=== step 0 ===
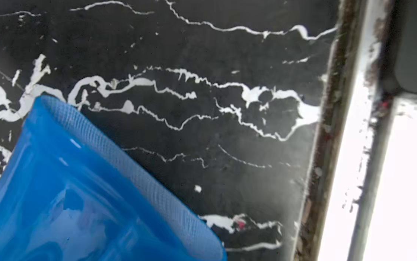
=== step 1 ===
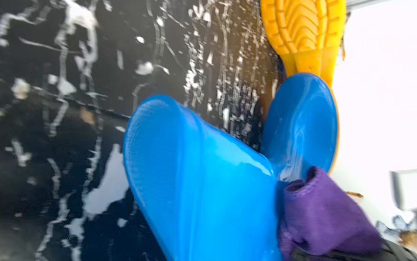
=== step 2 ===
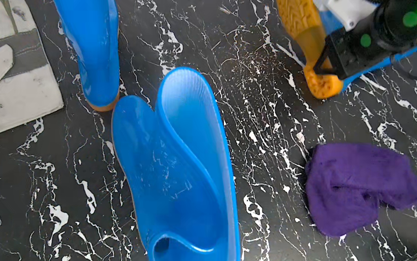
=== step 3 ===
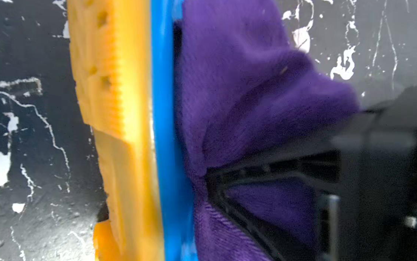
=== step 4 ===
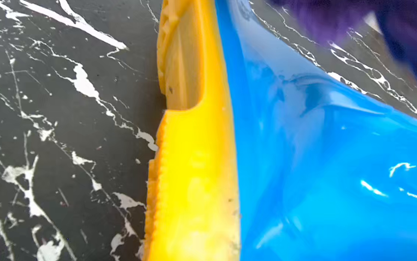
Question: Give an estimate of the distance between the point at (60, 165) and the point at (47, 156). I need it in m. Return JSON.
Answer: {"answer_m": 0.008}

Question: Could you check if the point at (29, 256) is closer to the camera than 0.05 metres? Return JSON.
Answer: {"answer": false}

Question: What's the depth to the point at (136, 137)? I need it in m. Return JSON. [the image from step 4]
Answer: {"answer_m": 0.149}

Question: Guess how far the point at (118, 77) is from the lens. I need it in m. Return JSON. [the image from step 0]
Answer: {"answer_m": 0.146}

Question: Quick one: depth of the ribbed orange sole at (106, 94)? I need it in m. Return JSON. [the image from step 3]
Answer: {"answer_m": 0.082}

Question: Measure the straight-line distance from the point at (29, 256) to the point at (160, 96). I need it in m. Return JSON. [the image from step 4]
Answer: {"answer_m": 0.115}

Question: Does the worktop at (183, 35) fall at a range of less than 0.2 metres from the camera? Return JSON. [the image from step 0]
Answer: {"answer": true}

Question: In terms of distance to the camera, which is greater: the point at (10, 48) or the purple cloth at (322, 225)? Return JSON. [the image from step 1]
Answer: {"answer": "purple cloth at (322, 225)"}

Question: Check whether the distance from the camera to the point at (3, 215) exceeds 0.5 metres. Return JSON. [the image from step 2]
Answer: {"answer": false}

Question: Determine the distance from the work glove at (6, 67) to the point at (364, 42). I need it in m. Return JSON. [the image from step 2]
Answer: {"answer_m": 0.562}

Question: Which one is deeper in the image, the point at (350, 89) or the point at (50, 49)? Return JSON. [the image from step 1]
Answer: {"answer": "point at (350, 89)"}

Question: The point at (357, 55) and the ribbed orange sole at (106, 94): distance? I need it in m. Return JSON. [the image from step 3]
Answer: {"answer_m": 0.196}

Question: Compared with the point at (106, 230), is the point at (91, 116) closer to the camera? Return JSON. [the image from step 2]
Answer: {"answer": false}

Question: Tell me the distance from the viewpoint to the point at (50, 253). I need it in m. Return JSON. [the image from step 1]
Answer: {"answer_m": 0.115}

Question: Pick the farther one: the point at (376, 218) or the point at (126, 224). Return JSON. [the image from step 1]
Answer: {"answer": "point at (376, 218)"}

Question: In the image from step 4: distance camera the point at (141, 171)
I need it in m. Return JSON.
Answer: {"answer_m": 0.138}

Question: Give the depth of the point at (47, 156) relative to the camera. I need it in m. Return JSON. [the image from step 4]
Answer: {"answer_m": 0.123}

